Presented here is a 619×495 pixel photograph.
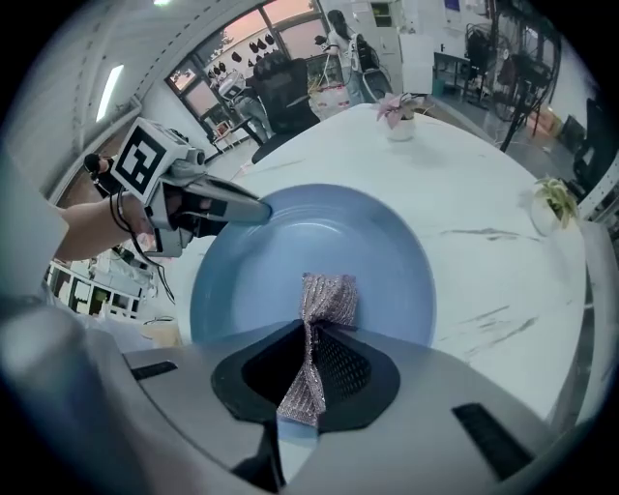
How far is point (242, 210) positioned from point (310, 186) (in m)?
0.087

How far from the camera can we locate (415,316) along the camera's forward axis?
0.331 feet

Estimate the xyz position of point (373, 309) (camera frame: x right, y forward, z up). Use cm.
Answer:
(5.8, 12.2, -5.5)

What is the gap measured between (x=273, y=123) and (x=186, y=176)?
148.0 cm

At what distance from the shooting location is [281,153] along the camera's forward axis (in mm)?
301

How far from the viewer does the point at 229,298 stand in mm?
174

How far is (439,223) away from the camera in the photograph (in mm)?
133

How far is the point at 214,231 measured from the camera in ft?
0.647

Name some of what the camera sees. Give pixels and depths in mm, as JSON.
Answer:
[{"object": "scrubber", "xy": [327, 298], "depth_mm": 111}]

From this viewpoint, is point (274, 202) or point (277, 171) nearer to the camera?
point (274, 202)

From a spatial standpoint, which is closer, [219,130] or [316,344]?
[316,344]

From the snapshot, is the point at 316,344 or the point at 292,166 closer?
the point at 316,344

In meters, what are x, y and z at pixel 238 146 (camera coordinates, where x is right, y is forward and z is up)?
(-1.786, 2.955, 2.571)

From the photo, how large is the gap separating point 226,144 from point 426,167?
456.0 centimetres

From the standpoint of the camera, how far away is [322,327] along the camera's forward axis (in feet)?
0.317

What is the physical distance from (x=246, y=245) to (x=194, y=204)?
0.085 metres

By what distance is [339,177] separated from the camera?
0.681ft

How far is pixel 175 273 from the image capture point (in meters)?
0.242
